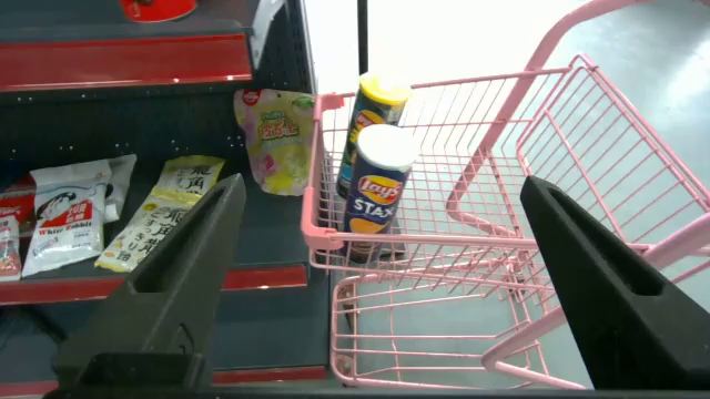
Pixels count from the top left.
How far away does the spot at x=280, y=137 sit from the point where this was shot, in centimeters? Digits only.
68.7
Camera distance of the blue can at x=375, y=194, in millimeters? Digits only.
414
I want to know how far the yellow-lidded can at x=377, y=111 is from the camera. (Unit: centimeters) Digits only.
47.2
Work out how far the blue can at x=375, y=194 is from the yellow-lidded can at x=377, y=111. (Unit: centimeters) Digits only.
12.3
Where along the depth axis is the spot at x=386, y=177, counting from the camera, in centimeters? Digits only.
39.0
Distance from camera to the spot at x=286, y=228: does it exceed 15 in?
yep
